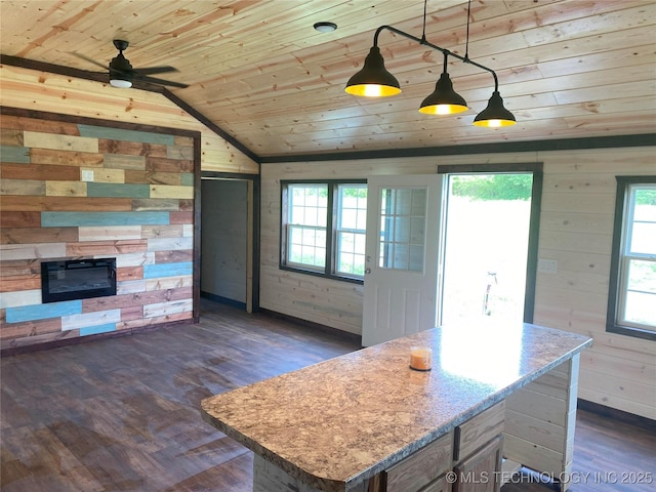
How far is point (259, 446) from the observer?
4.83 ft

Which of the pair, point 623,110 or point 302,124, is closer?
point 623,110

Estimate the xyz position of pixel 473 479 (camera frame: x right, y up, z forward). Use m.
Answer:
(0.62, -1.00, 2.00)

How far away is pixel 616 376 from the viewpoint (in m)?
3.85

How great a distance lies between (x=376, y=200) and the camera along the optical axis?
5309 mm

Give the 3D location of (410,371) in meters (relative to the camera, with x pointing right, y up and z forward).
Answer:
(0.38, -0.58, 2.16)

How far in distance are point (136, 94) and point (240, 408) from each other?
16.3 feet

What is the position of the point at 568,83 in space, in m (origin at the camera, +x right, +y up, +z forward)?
(1.73, 1.17, 3.35)

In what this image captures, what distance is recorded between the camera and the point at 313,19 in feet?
10.6

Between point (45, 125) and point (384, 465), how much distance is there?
5144 mm

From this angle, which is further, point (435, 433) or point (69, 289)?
point (69, 289)

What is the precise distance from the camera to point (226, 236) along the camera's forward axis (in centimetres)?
770

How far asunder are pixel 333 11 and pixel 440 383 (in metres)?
2.42

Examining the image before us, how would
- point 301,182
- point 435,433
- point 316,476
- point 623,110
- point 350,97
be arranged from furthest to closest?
point 301,182 → point 350,97 → point 623,110 → point 435,433 → point 316,476

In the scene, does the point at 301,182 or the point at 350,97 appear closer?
the point at 350,97

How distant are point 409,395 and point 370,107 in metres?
3.30

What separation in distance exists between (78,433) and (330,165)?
159 inches

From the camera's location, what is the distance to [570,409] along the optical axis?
276 centimetres

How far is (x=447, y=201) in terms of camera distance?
16.0ft

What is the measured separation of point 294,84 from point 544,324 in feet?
10.7

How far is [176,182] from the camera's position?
6031 millimetres

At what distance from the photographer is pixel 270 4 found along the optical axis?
3031mm

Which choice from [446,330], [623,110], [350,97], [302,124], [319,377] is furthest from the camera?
[302,124]
